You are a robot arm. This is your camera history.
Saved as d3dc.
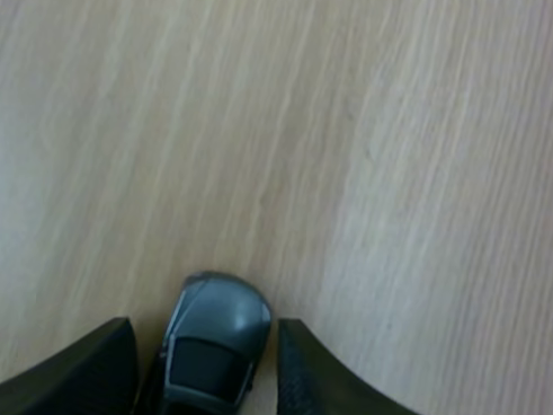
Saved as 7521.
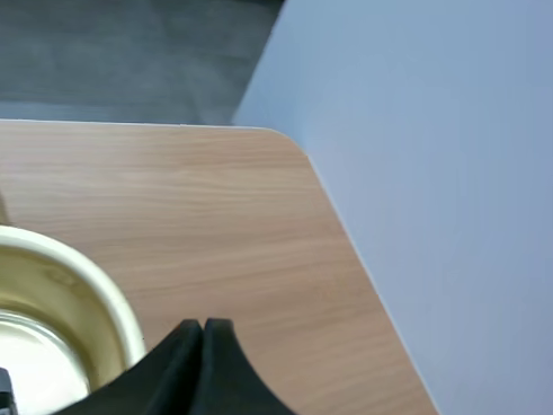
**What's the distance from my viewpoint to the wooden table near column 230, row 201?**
The wooden table near column 230, row 201 appears at a camera distance of 40.5 cm.

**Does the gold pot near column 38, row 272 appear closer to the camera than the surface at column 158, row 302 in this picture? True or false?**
true

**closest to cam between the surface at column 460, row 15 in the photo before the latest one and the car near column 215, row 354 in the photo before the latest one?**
Of the surface at column 460, row 15 in the photo before the latest one and the car near column 215, row 354 in the photo before the latest one, the lower depth value goes to the car near column 215, row 354 in the photo before the latest one.

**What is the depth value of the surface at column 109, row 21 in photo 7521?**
The surface at column 109, row 21 in photo 7521 has a depth from the camera of 179.0 cm.

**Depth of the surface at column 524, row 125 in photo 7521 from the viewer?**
The camera depth at the surface at column 524, row 125 in photo 7521 is 28.6 cm.

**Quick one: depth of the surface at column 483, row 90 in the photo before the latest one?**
The z-distance from the camera to the surface at column 483, row 90 in the photo before the latest one is 14.6 cm.

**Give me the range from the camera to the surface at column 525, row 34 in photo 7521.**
Relative to the camera, the surface at column 525, row 34 in photo 7521 sits at a depth of 28.0 cm.

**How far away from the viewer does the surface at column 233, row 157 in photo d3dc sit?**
Along the camera's viewing axis, the surface at column 233, row 157 in photo d3dc is 12.9 cm out.

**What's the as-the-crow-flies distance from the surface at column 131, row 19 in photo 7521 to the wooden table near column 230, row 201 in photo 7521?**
The distance from the surface at column 131, row 19 in photo 7521 to the wooden table near column 230, row 201 in photo 7521 is 176.4 cm.

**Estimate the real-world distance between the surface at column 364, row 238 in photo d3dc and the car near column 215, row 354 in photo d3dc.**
The surface at column 364, row 238 in photo d3dc and the car near column 215, row 354 in photo d3dc are 5.7 cm apart.

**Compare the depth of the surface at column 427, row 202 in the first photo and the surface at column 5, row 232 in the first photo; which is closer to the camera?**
Measured from the camera, the closer of the surface at column 427, row 202 in the first photo and the surface at column 5, row 232 in the first photo is the surface at column 5, row 232 in the first photo.

